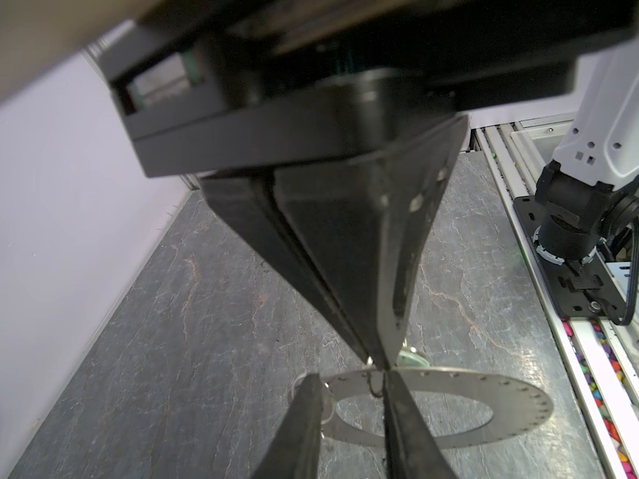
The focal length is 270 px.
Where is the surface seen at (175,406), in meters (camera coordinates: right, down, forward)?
(-0.194, 0.212, 0.392)

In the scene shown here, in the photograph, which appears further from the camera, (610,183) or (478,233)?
(478,233)

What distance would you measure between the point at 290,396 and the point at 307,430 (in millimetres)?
313

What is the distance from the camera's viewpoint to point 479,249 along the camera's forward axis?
1.272 ft

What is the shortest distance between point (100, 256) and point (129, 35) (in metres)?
0.643

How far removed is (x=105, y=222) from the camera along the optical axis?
0.583 meters

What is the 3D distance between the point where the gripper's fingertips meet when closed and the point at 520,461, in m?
0.280

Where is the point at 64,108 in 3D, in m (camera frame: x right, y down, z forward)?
(-0.455, -0.221, 0.533)

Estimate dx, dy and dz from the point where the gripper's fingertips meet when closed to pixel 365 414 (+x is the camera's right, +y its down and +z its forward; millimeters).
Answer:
(45, 140, 215)

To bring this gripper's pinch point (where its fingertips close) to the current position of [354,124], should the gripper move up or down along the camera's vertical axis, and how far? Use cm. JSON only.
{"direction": "up", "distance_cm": 6.4}

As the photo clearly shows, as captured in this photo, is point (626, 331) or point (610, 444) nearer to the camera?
point (610, 444)

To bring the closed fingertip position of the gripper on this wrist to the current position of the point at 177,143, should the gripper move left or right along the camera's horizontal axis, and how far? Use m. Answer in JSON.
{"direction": "left", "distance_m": 0.038}

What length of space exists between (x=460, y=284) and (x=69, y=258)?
2.160ft

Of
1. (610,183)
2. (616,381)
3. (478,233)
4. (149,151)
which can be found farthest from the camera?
(478,233)

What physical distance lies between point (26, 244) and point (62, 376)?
20.5 centimetres

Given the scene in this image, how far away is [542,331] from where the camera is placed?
0.299 metres

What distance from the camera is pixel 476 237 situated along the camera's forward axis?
402mm

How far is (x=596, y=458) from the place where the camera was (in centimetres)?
22.5

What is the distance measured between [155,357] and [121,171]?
0.389m

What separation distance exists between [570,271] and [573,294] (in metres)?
0.031

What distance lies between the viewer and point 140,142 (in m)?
0.068

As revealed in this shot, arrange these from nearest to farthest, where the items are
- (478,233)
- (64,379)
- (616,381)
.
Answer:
(616,381), (478,233), (64,379)

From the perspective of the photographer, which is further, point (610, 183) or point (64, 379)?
point (64, 379)

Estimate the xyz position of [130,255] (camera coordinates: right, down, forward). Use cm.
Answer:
(-39.8, 3.1, 61.9)

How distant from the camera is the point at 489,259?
1.222 ft

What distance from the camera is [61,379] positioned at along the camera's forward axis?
48.3 centimetres

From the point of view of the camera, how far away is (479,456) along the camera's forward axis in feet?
0.837
